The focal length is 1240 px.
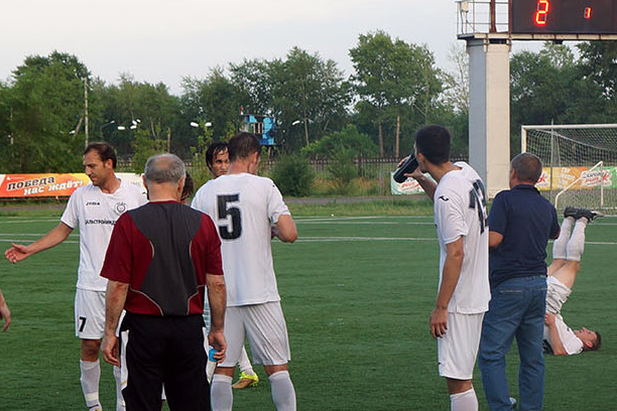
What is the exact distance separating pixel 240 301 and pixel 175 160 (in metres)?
1.46

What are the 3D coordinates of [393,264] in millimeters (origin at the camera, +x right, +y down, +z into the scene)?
(1622, 1124, 23626)

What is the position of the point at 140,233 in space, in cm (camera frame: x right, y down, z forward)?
(-87, 14, 642)

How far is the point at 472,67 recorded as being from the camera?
4882 cm

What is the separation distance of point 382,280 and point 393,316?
15.8 feet

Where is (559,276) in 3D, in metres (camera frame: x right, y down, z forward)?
(2.53, 0.72, 12.55)

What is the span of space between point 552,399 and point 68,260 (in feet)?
55.1

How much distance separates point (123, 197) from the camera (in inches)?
354

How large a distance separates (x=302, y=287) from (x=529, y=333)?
1121 cm

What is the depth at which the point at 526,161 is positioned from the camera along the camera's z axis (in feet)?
29.2

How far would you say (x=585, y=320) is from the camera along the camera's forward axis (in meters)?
15.0

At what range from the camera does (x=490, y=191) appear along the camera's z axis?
1879 inches

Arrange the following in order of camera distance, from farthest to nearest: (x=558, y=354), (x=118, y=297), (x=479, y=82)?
(x=479, y=82) → (x=558, y=354) → (x=118, y=297)

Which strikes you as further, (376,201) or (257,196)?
(376,201)

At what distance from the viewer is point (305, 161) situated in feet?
209

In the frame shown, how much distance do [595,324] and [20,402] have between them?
7.23 meters

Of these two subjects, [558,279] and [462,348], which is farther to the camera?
[558,279]

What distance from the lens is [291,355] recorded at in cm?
1269

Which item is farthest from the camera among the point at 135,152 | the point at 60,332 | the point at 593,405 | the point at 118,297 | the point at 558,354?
the point at 135,152

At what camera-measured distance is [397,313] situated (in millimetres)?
16005

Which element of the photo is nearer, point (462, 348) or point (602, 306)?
point (462, 348)

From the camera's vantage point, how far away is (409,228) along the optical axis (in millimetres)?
36808

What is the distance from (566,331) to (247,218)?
5683 millimetres
